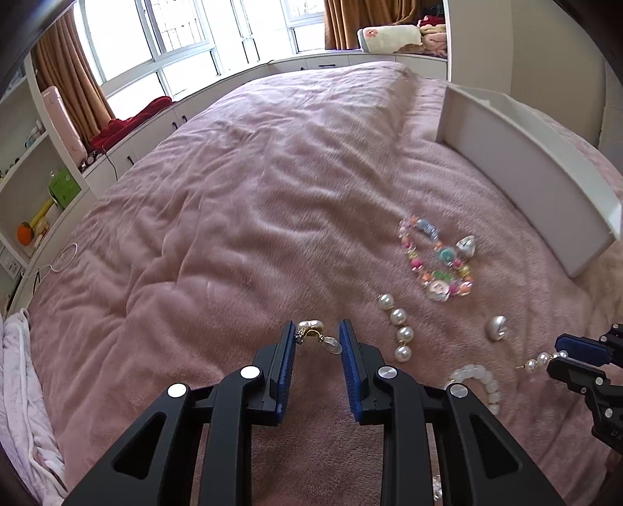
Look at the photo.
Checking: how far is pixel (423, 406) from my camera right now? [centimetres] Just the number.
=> 6.5
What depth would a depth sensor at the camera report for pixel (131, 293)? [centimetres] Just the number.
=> 24.8
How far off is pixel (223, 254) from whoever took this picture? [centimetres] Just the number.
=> 21.7
